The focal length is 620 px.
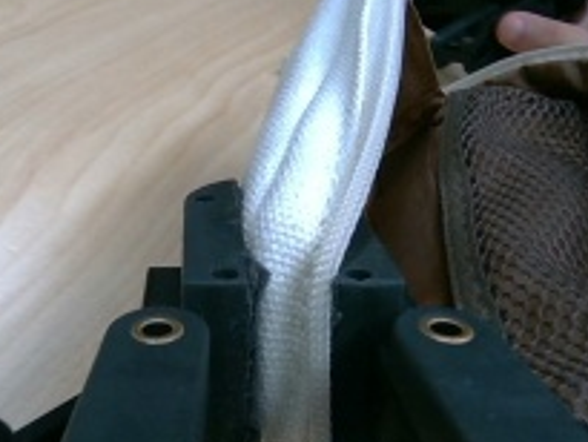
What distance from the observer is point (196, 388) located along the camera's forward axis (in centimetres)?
6.6

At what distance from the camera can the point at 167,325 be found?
0.257 ft

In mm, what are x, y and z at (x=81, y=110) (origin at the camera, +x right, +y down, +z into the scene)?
(-103, -53, 294)

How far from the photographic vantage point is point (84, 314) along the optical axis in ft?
0.71

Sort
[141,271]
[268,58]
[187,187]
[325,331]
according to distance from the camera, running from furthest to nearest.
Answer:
[268,58]
[187,187]
[141,271]
[325,331]

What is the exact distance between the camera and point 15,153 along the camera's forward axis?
0.26 m

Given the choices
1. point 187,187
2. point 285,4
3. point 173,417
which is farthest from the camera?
point 285,4

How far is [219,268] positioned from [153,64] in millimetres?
282

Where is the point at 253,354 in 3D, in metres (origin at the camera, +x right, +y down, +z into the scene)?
(-0.006, 0.020, 0.092)

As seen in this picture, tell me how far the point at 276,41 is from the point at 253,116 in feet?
0.33

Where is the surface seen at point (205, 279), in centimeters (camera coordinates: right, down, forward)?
(-1.3, 0.8, 8.6)

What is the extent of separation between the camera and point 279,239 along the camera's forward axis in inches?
3.86

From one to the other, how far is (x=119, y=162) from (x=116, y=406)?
230 mm

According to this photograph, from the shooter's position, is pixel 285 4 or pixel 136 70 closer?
pixel 136 70

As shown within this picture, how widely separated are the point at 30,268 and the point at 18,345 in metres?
0.03

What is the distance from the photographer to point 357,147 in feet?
0.34

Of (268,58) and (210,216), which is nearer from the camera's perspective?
(210,216)

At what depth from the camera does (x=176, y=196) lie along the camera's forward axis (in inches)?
10.99

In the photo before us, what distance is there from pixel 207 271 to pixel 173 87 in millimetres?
268

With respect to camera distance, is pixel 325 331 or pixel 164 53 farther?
pixel 164 53

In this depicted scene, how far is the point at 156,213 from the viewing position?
0.27 metres

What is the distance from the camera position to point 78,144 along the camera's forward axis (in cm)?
27.5
